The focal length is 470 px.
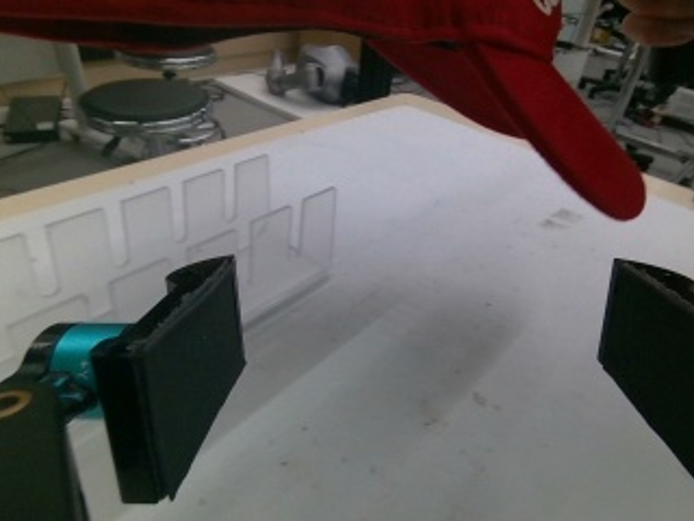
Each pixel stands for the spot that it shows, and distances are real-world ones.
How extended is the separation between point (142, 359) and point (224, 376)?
0.095ft

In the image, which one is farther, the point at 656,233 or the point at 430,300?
the point at 656,233

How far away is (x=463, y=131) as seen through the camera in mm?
703

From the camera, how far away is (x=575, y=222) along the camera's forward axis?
47.3 cm

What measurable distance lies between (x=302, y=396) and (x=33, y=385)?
199 mm

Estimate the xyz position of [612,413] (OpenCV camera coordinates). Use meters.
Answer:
(0.153, 0.088, 0.261)

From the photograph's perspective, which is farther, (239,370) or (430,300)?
(430,300)

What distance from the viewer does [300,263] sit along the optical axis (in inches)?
11.98

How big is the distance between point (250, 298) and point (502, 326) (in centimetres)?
17.1

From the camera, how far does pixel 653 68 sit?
0.24 metres

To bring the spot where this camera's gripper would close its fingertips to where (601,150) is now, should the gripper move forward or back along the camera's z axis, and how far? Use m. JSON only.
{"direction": "forward", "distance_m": 0.076}

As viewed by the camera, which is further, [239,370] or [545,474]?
[545,474]

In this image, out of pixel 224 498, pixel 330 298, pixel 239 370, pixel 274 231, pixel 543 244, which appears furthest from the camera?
pixel 543 244

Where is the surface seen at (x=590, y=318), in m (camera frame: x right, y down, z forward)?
(0.182, 0.043, 0.340)

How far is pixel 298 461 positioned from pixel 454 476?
0.07 m

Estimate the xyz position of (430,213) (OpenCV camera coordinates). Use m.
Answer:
(0.083, -0.046, 0.461)

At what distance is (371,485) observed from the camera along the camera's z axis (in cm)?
21.5

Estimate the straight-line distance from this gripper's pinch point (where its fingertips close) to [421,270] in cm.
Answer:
26.7

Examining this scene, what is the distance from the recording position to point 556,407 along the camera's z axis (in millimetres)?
262

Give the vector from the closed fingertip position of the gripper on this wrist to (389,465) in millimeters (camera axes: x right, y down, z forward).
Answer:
(4, 92, 113)

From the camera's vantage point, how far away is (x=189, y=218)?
306 mm

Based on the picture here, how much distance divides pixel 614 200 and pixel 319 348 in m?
0.18

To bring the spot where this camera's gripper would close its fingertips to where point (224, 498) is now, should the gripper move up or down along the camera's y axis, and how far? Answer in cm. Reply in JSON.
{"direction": "down", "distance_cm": 9.6}

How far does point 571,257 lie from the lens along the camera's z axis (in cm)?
41.4

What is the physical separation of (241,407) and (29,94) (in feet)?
6.57

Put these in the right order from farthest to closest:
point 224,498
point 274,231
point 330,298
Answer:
point 330,298
point 274,231
point 224,498

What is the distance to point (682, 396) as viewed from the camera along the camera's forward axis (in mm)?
75
